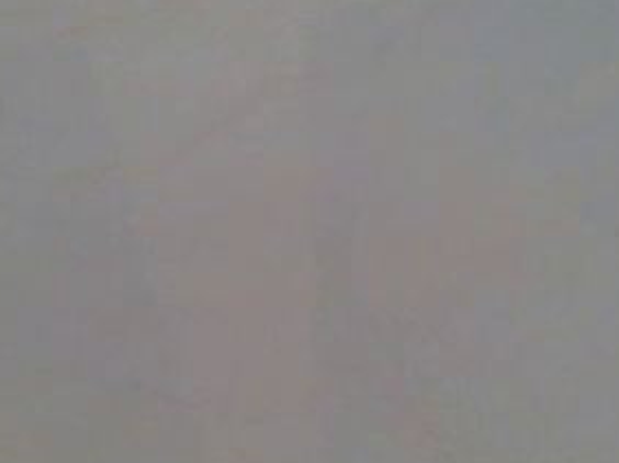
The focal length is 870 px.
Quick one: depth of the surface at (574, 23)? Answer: 26.4 cm
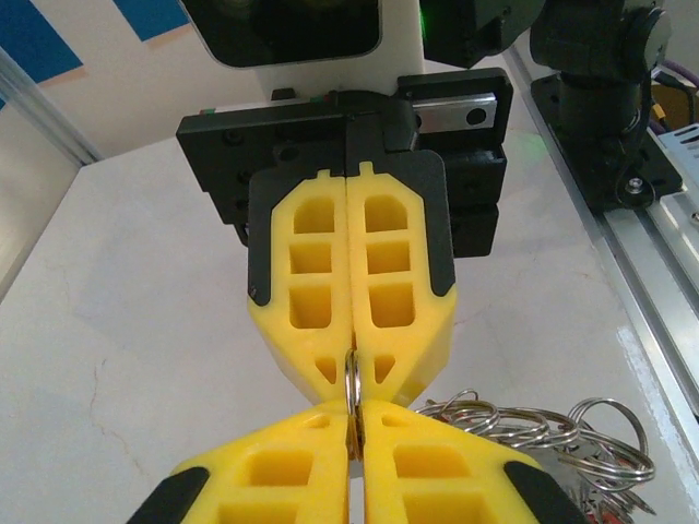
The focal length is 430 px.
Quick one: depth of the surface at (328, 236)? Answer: 10.9 cm
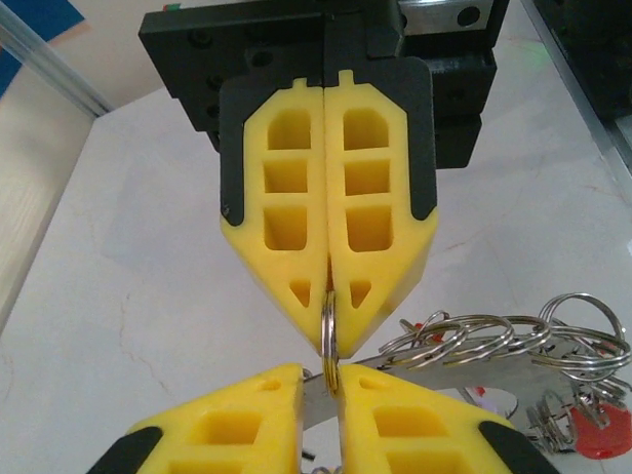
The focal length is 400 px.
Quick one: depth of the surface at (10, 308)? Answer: 57.6 cm
